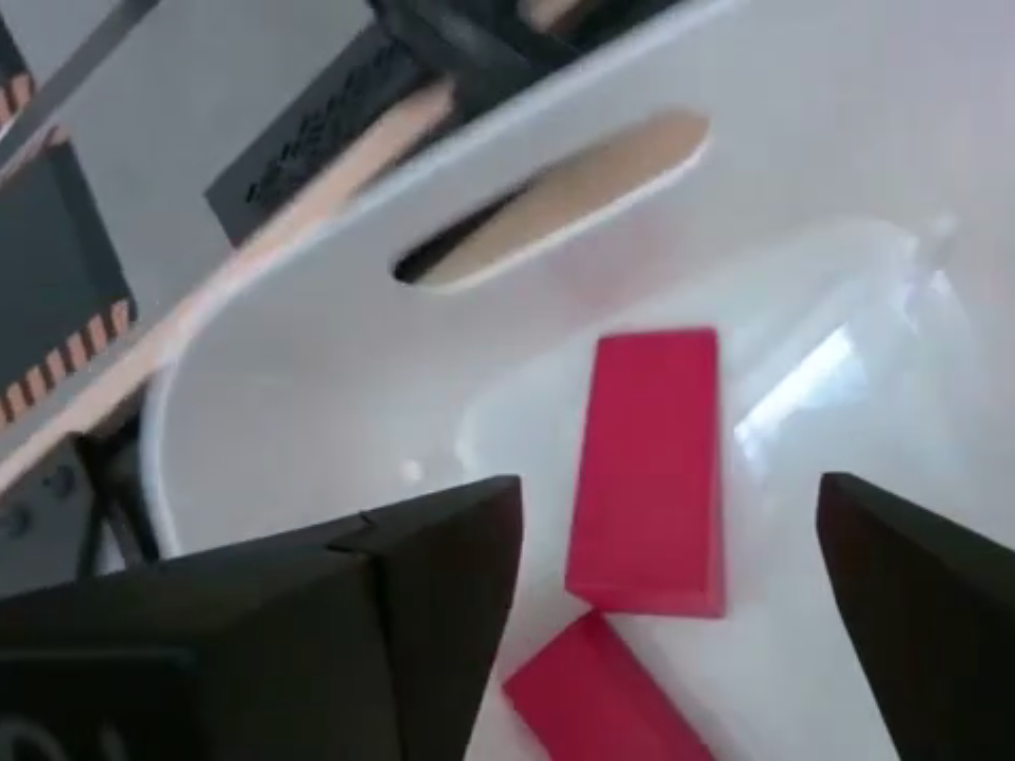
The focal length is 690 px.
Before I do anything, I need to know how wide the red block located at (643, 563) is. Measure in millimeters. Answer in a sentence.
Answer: That'd be about 32mm.
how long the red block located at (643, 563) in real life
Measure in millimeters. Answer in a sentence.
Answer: I make the red block located at (643, 563) about 63mm.
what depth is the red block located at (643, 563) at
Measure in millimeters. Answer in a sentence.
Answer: It's roughly 150mm from the lens.
